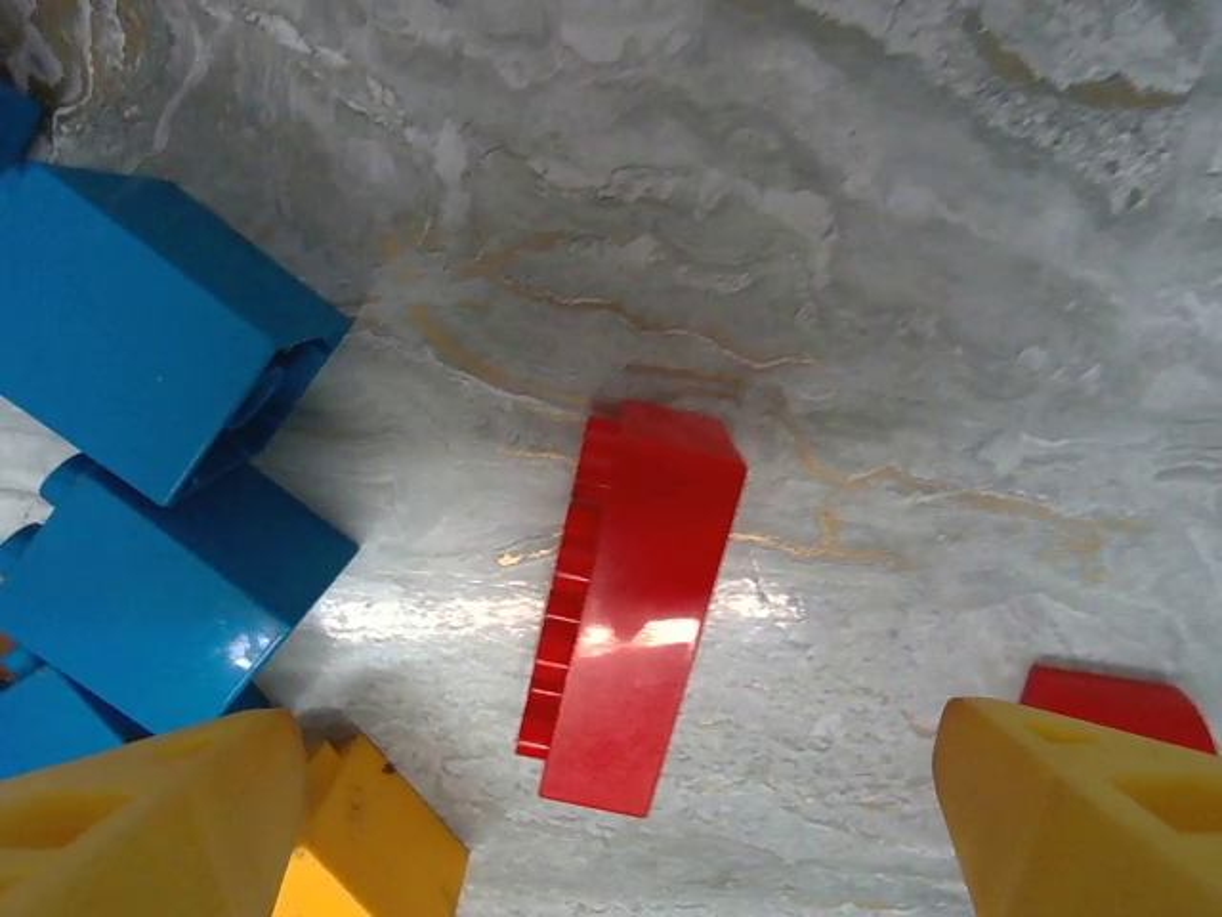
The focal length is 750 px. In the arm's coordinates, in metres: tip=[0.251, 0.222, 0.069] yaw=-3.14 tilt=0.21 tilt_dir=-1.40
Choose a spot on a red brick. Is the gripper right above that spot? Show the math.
Red brick: pixel (640, 602)
Going straight down, the gripper lands at: (625, 654)
Gap right in the picture ≈ 0.003 m
Gap up in the picture ≈ 0.008 m
Picture right, in the arm's axes = (cos(yaw), sin(yaw)) = (cos(-3.14), sin(-3.14)) = (-1.000, -0.002)
Picture up, in the arm's axes = (-sin(yaw), cos(yaw)) = (0.002, -1.000)
Move = gap right · picture right + gap up · picture up = 0.003 · (-1.000, -0.002) + 0.008 · (0.002, -1.000) = (-0.003, -0.008) m
Goal = tip + move = (0.251, 0.222) + (-0.003, -0.008) = (0.248, 0.214) m
Distance to move = √((-0.003)² + (-0.008)²) = 0.009 m
Lined up (within 0.02 m)? 0.009 < 0.02, so yes
